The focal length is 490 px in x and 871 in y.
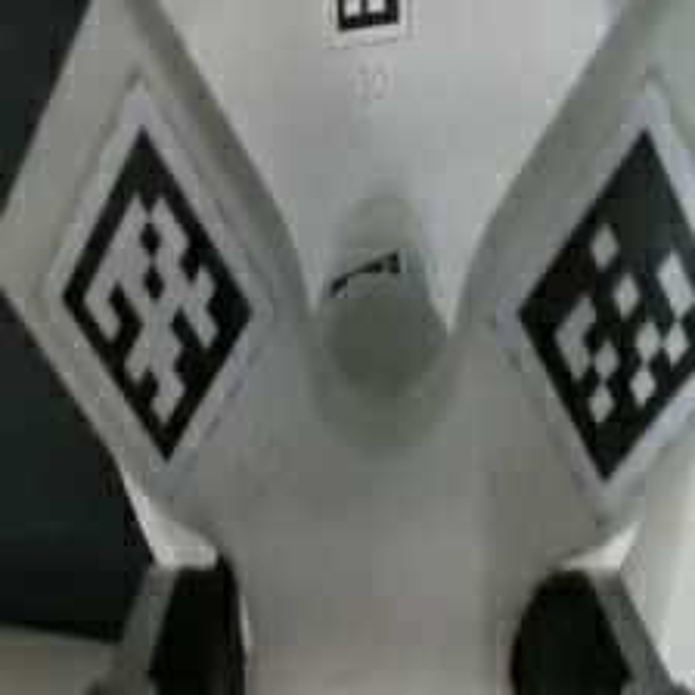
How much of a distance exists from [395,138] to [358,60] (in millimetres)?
18

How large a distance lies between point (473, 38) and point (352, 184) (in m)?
0.045

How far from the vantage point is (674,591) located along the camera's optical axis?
0.535 feet

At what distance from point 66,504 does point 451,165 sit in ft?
0.567

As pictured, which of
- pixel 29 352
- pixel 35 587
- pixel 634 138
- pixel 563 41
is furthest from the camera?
pixel 35 587

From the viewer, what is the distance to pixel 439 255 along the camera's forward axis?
164 millimetres

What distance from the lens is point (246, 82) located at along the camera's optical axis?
0.156m

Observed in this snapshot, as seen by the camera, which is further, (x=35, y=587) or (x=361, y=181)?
(x=35, y=587)

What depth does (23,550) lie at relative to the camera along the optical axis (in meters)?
0.211

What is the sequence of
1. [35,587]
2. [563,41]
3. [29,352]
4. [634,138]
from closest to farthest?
[634,138] < [563,41] < [29,352] < [35,587]

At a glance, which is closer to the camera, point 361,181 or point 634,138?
point 634,138

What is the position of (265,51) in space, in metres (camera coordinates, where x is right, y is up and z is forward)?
(-0.027, 0.051, 0.154)

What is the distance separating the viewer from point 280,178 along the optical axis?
0.161 metres

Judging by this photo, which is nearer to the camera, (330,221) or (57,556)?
(330,221)

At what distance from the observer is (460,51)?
0.495 ft

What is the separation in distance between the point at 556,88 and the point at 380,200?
0.189ft

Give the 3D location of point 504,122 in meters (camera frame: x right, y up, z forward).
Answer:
(0.048, 0.039, 0.155)

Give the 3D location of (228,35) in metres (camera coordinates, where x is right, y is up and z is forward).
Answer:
(-0.039, 0.054, 0.154)

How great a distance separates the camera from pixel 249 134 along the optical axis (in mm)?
159

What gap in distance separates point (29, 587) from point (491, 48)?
8.85 inches

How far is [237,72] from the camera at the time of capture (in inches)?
6.13

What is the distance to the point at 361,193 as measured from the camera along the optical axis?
0.161 m

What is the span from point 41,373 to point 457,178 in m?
0.165
